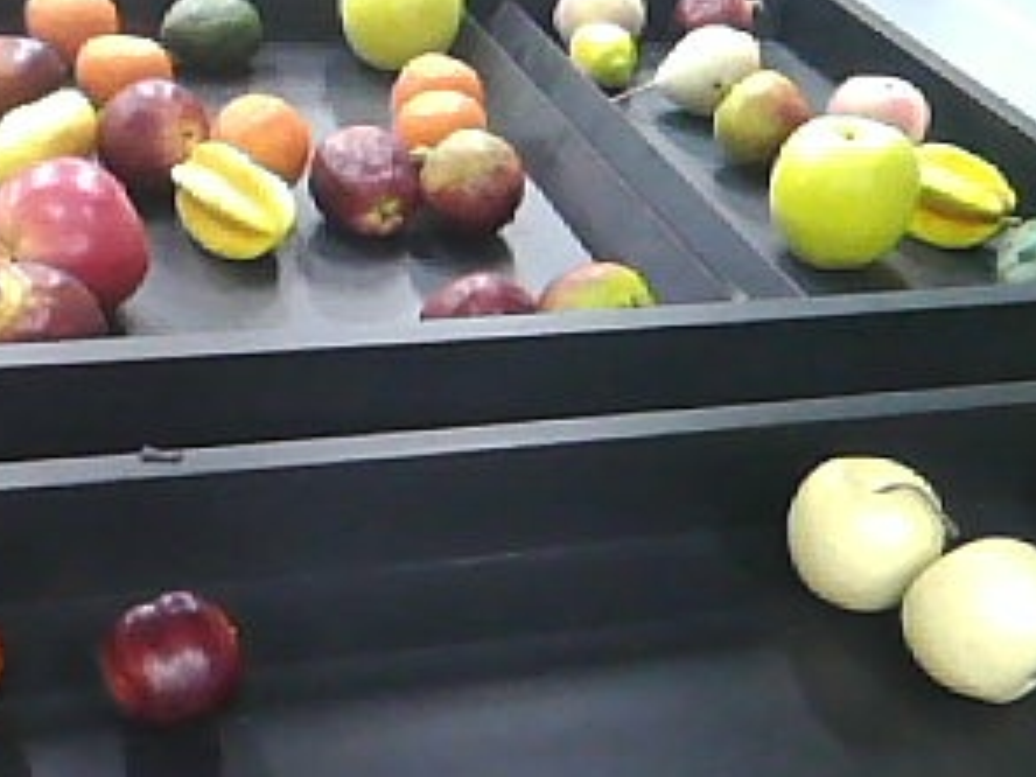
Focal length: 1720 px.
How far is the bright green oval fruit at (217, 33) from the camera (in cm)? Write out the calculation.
Actual size ~ 8.5 cm
Opposite edges: (159, 33), (260, 33)
Size in pixels = 260 - 159 = 101 px
Depth = focal length * actual size / size in pixels = 1720 * 8.5 / 101 = 144.8 cm
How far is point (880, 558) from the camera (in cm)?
87.8
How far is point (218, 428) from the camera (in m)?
0.96
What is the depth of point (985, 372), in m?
1.11
